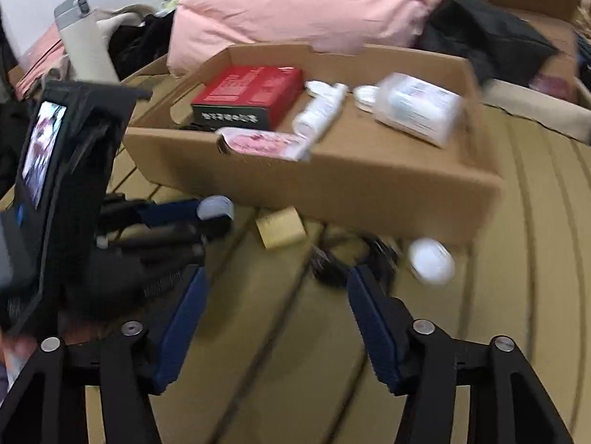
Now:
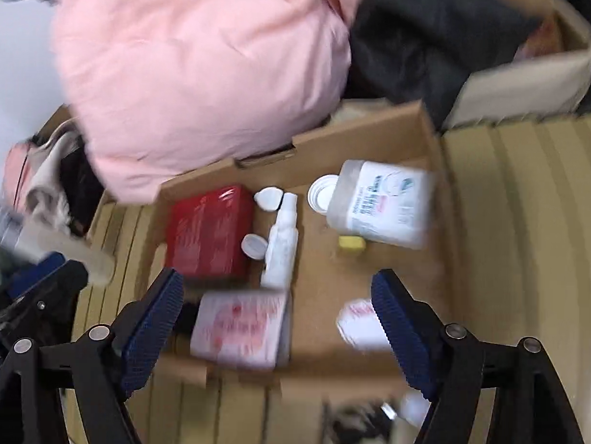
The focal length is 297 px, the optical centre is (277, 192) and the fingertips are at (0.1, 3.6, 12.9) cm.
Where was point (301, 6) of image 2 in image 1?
out of view
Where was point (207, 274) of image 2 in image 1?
[245, 102]
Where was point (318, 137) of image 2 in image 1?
[385, 48]
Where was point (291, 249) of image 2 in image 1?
[332, 111]
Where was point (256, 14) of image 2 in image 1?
out of view
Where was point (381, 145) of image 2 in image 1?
[427, 75]
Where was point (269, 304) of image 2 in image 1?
[292, 139]
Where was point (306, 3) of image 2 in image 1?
out of view
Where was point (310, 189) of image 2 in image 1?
[357, 89]
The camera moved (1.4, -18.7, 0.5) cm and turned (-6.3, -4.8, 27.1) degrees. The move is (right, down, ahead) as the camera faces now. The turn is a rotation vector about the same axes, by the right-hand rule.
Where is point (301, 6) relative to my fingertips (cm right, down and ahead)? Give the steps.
Match in image 1: out of view, so can't triangulate
Depth: about 24.3 cm
Right of the camera: about 2.3 cm
Down from the camera: about -17.9 cm
From the fingertips = (right, down, depth) - fingertips = (2.3, -17.9, 24.3) - (0.1, 3.6, 12.9) = (2.2, -21.5, 11.4) cm
If I closed now, would that point be between the fingertips? no
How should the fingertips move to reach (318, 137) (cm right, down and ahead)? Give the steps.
Match in image 1: (385, 48)
Lens distortion: too large to triangulate
Depth: about 25.4 cm
Right of the camera = (x - centre x) * depth / focal length = (318 - 277) * 25.4 / 297 = 3.5 cm
Down from the camera = (y - centre y) * depth / focal length = (137 - 192) * 25.4 / 297 = -4.7 cm
From the fingertips = (right, down, depth) - fingertips = (3.5, -4.7, 25.4) - (0.1, 3.6, 12.9) = (3.4, -8.3, 12.5) cm
If I closed now, would that point be between the fingertips? no
